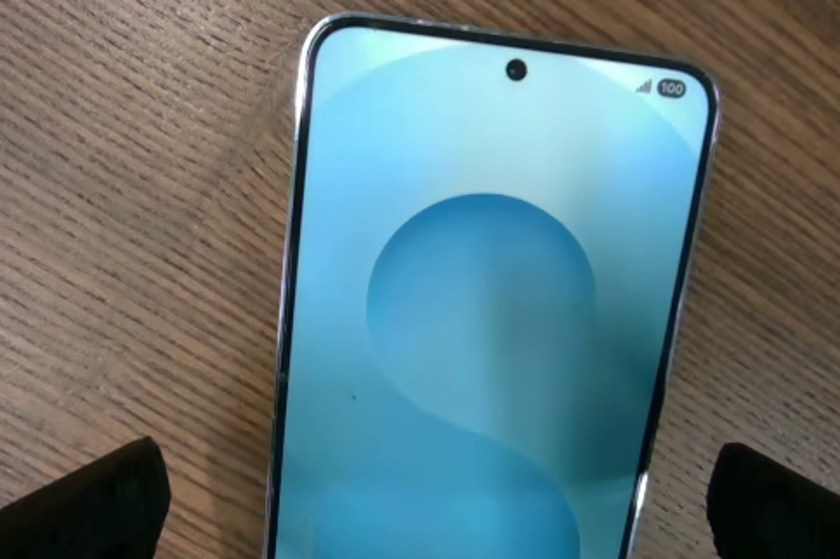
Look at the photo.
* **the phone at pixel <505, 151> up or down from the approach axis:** up
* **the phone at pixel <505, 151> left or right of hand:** right
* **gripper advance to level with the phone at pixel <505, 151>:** 2.6 centimeters
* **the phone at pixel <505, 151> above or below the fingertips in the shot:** above
